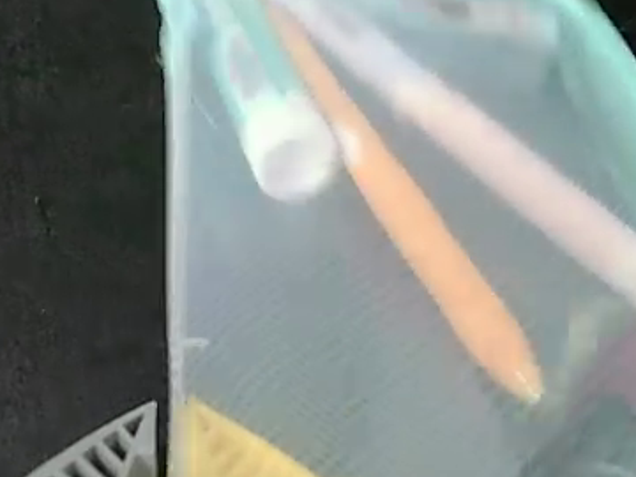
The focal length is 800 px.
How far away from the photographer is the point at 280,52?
0.177 metres

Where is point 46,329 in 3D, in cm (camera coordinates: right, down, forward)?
(-8.2, 2.7, 23.5)

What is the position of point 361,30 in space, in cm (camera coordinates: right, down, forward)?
(0.9, -4.4, 18.0)

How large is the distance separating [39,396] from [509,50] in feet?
0.536

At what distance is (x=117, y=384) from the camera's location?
240 millimetres

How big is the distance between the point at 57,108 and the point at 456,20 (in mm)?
111

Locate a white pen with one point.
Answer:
(495, 151)

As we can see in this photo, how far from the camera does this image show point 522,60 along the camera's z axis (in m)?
0.185

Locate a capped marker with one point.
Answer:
[265,98]

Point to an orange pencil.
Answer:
(416,223)

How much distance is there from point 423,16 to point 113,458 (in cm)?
12.5

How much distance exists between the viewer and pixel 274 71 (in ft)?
0.582

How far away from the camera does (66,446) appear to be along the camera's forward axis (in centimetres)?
24.2

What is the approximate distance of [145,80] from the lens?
220 millimetres

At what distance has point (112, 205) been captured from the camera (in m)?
0.230

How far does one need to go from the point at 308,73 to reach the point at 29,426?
0.142 metres

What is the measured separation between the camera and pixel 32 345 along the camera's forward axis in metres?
0.235
